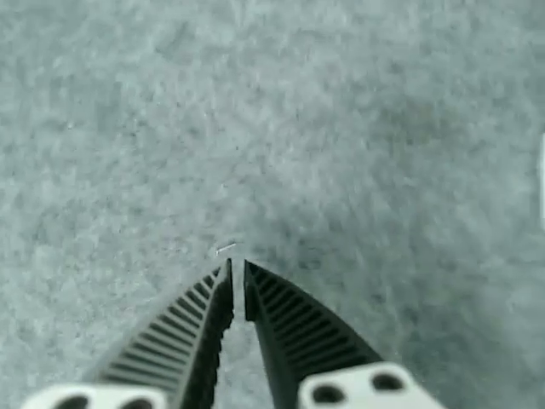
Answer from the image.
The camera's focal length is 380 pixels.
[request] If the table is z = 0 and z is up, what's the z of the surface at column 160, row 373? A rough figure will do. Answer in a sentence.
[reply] It's 8 centimeters up.
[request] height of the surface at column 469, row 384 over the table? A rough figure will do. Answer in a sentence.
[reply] Its height is 0 centimeters.
